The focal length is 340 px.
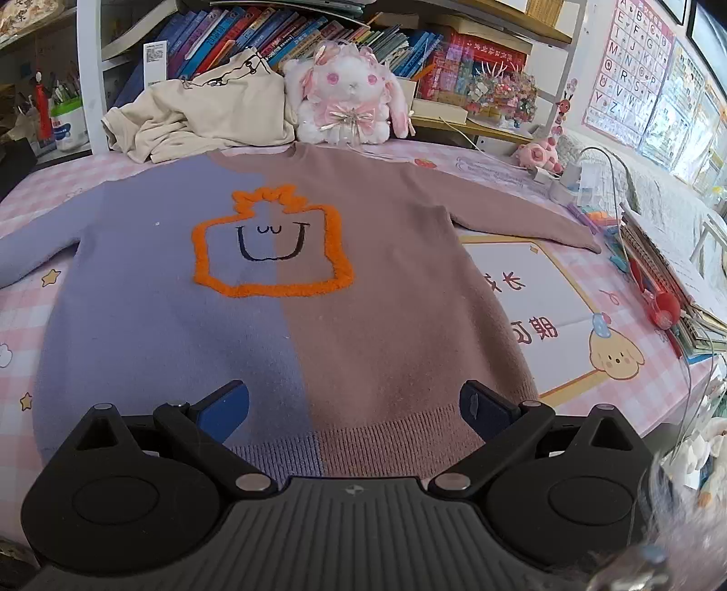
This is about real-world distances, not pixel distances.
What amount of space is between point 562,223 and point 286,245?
411 millimetres

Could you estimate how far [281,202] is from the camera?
13.77 inches

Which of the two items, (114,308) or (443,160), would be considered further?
(443,160)

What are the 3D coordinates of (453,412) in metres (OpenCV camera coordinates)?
(0.066, 0.071, 0.210)

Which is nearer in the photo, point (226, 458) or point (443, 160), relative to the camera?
point (226, 458)

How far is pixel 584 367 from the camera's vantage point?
25.9cm

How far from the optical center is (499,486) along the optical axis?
0.172 ft

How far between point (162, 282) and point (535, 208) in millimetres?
502

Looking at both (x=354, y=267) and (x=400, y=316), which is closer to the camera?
(x=400, y=316)

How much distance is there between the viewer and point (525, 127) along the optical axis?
0.662m

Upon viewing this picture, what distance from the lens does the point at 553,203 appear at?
510 mm

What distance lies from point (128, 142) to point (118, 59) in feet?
0.657

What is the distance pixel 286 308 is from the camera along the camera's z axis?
0.251 meters

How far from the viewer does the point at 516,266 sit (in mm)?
348

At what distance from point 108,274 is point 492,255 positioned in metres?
0.391

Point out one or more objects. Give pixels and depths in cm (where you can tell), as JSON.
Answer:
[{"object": "two-tone sweater", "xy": [291, 318], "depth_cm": 24.5}, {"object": "crumpled cream garment", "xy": [204, 113], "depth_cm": 43.1}, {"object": "pink checked table", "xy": [27, 318]}, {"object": "plush rabbit", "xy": [350, 100], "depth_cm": 45.6}]

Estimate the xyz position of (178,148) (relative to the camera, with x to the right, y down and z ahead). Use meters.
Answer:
(-0.264, -0.234, 0.425)

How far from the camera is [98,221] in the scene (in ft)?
0.943
